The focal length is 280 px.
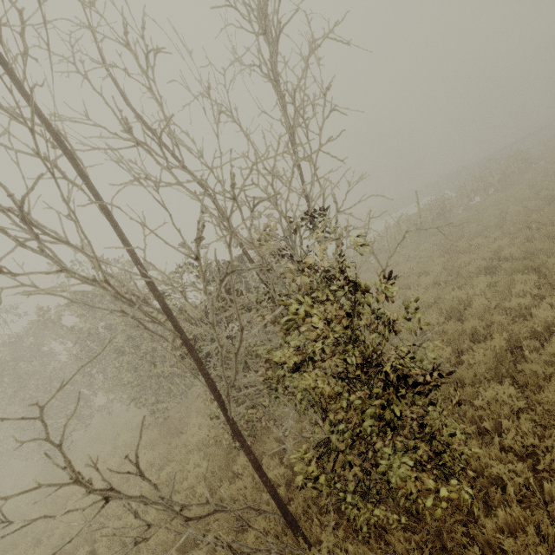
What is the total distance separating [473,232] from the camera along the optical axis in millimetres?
11742

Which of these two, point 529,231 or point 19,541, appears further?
point 529,231

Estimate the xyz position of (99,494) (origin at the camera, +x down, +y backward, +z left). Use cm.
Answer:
(210, -268, 172)

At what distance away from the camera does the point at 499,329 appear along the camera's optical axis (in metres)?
5.84

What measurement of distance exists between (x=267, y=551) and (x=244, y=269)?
254cm

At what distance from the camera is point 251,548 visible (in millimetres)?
3664

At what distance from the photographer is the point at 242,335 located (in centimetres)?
329

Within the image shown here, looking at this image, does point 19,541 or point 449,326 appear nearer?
point 449,326

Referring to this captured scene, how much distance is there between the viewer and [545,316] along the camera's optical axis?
5.63 meters

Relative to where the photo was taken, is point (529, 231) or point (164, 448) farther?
point (529, 231)

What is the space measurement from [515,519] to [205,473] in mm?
5971

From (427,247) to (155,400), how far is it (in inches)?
557

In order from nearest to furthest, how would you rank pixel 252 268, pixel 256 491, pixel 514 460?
1. pixel 252 268
2. pixel 514 460
3. pixel 256 491

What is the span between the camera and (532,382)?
466 cm

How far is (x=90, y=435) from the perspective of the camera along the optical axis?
13.4 m

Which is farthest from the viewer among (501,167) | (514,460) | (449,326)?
(501,167)

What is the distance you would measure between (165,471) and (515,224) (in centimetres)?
1477

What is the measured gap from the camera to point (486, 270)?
9.18 m

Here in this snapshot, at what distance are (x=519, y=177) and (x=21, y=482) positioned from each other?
102 ft
